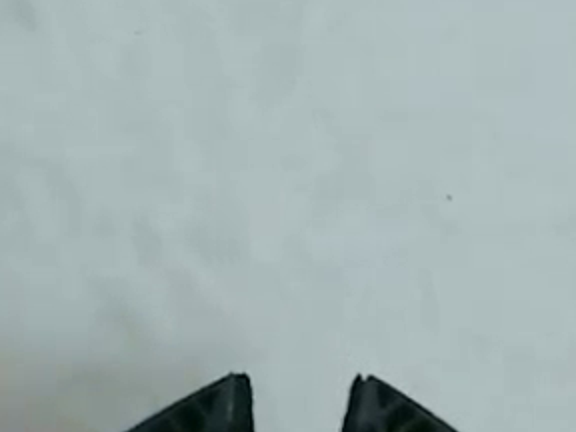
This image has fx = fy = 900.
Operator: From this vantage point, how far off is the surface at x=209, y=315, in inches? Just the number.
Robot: 6.9
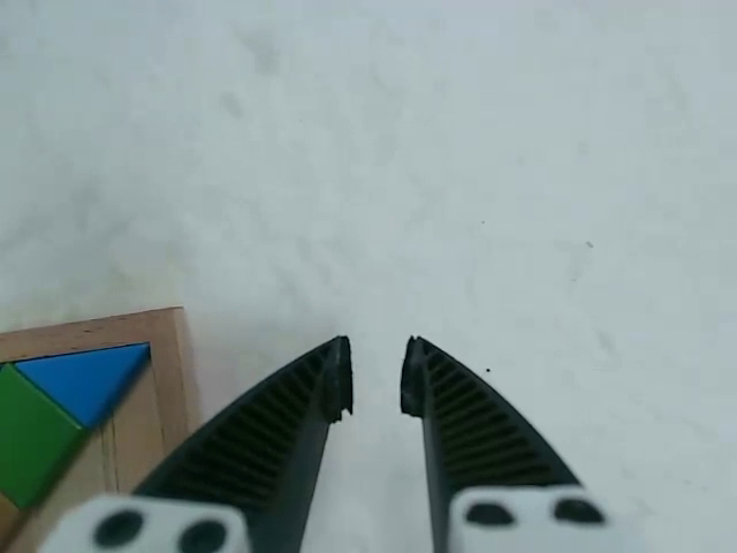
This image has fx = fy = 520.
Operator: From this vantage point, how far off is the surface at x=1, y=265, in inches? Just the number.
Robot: 7.2
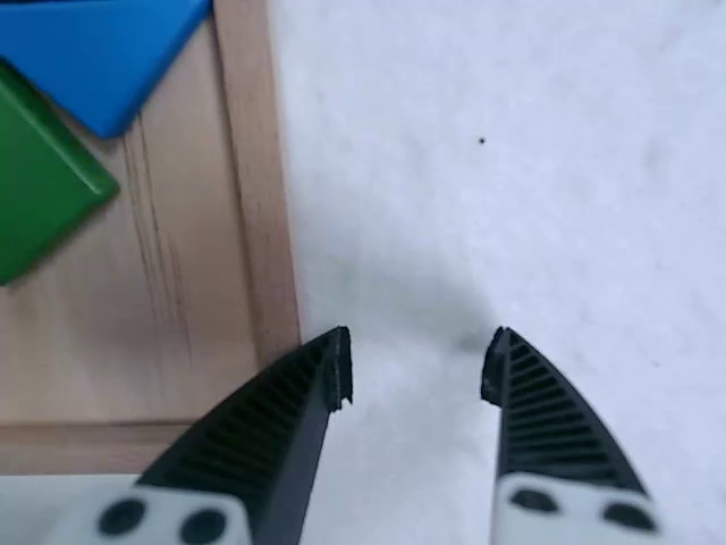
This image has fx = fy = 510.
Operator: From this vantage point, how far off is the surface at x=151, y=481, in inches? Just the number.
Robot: 3.1
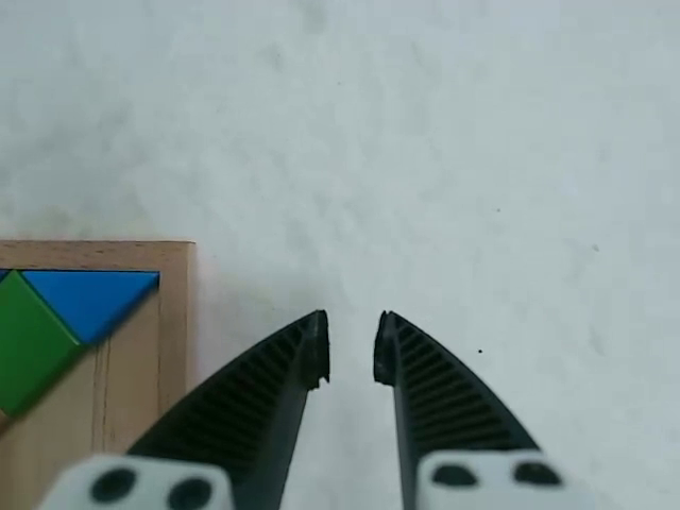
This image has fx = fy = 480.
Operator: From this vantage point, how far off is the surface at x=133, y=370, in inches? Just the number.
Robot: 6.4
